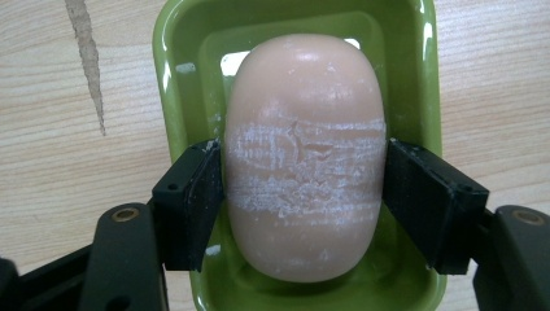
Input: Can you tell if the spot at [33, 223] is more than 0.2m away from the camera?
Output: nope
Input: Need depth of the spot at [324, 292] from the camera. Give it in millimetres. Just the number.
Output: 120
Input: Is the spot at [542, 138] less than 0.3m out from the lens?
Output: yep
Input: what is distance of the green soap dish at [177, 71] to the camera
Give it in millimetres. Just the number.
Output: 97
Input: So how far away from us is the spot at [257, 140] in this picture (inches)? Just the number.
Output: 3.2
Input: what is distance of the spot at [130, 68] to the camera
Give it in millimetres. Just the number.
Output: 129
